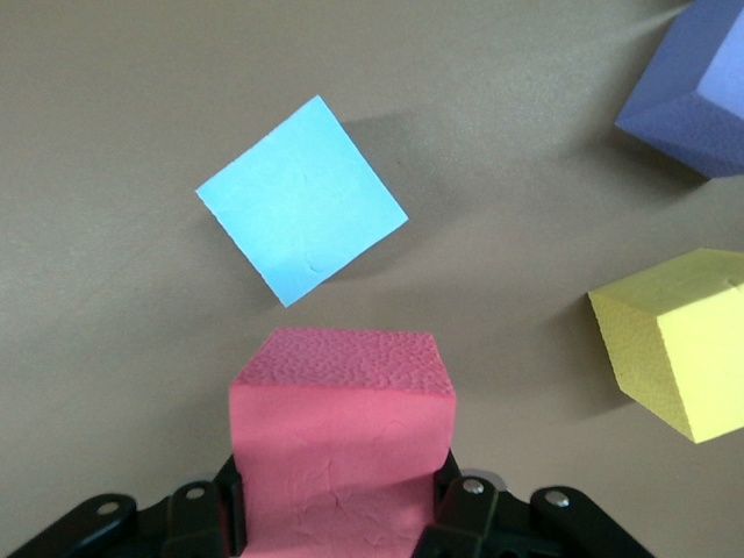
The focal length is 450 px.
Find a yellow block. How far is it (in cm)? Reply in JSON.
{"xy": [670, 319], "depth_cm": 18.0}
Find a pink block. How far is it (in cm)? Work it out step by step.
Location: (342, 413)
Endpoints: (233, 442), (450, 442)
Apparent span = 450 - 233 = 217 px
Real span ≈ 5.7 cm
Depth = focal length · real span / apparent span = 450 · 5.7 / 217 = 11.8 cm
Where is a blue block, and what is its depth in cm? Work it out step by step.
Location: (300, 202)
Endpoints: (240, 249), (363, 157)
Apparent span = √((363 - 240)² + (249 - 157)²) = 154 px
Real span ≈ 6.0 cm
Depth = focal length · real span / apparent span = 450 · 6.0 / 154 = 17.5 cm
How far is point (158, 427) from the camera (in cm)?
24.9
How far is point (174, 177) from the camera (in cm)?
23.0
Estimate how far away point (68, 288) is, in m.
0.24
